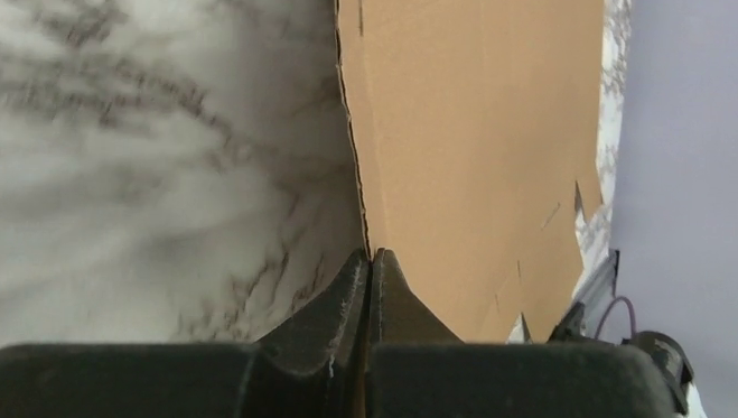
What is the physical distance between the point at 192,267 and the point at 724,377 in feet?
3.02

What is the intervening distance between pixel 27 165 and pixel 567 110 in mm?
478

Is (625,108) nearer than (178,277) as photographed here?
No

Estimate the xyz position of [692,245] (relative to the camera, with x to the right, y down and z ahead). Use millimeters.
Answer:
(528, 60, 759)

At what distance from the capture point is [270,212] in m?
0.21

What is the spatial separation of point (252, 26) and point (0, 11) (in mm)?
80

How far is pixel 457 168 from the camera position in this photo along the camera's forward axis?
31.8cm

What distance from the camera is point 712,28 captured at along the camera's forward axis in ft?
2.21

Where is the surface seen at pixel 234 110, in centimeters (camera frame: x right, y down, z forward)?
(-5.1, -3.8, 18.7)

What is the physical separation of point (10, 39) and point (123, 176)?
0.05m

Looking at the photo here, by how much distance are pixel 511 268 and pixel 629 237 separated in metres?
0.51

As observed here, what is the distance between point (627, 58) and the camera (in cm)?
74.9

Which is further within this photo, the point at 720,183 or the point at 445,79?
the point at 720,183

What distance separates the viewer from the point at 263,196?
205 mm

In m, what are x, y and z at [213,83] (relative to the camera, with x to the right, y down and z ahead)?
(-0.057, -0.046, 0.179)

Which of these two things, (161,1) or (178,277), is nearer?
(161,1)

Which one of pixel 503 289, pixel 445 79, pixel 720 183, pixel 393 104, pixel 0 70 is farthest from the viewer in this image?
pixel 720 183

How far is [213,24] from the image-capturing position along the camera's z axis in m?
0.17

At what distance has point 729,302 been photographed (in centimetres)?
74.4

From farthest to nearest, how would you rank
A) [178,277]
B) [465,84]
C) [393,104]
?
[465,84] → [393,104] → [178,277]

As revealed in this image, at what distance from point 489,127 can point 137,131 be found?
0.25 metres

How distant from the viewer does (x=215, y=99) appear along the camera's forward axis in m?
0.18

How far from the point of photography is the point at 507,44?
1.164 feet
